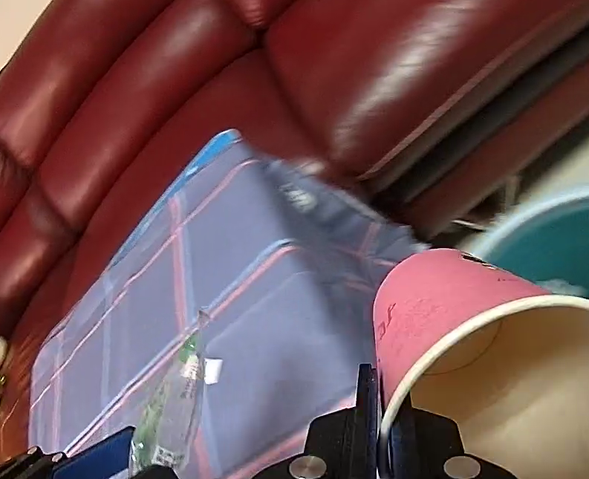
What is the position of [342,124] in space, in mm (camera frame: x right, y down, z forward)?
(58, -147, 567)

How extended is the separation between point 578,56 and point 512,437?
64.3 centimetres

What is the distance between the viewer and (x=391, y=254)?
24.22 inches

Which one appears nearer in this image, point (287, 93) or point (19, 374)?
point (287, 93)

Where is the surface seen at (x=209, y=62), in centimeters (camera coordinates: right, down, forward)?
(-20.8, -40.7, 99.6)

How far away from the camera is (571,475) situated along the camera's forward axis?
0.103 metres

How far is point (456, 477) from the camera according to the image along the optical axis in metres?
0.069

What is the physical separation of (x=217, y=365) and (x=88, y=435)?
25.5 cm

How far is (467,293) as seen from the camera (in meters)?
0.106

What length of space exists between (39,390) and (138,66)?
0.750 m

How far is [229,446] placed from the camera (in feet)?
0.986

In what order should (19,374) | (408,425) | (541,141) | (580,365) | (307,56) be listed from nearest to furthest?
(408,425), (580,365), (541,141), (307,56), (19,374)

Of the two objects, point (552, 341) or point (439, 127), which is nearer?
point (552, 341)

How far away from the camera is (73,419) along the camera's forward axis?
1.694 feet

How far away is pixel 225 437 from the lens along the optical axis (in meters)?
0.307

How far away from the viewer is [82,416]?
49.8 centimetres

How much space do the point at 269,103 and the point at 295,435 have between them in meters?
0.573
